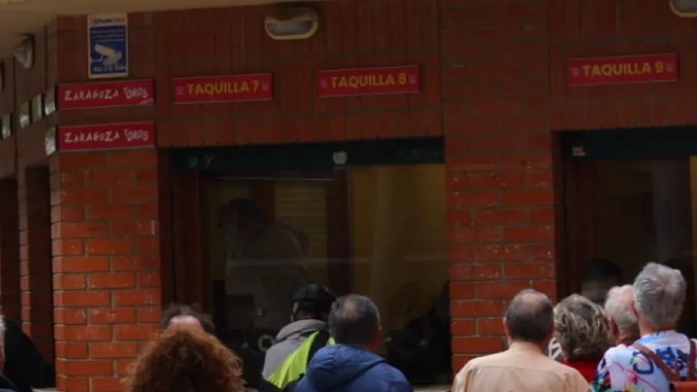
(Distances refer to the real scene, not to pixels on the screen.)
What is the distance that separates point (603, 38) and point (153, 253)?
95.0 inches

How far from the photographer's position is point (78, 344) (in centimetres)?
1001

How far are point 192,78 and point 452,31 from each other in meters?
1.29

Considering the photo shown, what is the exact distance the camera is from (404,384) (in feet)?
27.2

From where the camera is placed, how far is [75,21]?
994 cm

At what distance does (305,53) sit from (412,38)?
529 millimetres

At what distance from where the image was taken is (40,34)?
10.6m

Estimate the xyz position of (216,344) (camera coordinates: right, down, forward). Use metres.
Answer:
(-0.41, 0.46, 6.23)

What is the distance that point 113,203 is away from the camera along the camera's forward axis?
9.99 m

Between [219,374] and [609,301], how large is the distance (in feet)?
9.28

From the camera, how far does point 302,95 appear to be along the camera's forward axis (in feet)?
32.3

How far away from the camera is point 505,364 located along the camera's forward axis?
7.85 metres

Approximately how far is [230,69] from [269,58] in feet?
0.66

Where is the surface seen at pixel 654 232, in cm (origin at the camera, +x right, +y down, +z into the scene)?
(148, 18, 992)

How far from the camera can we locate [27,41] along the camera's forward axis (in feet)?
36.0

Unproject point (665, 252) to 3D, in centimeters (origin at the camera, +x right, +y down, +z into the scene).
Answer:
(153, 27, 993)

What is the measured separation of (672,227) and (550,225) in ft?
2.27

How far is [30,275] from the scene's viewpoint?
39.2 feet
